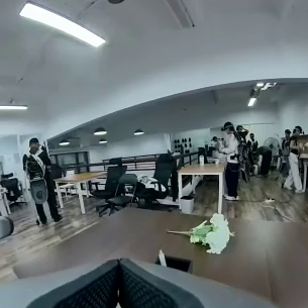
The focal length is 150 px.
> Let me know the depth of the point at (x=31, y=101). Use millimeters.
Estimated at 4276 mm.
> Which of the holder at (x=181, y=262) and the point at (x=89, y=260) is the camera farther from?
The point at (x=89, y=260) is more distant.
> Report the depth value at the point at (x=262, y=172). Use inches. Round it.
Approximately 192 in.
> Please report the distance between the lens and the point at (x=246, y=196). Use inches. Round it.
I'd estimate 122 in.
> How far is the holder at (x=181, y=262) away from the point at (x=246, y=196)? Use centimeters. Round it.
Looks like 347 cm.
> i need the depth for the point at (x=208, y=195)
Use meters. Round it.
Its depth is about 3.44 m.
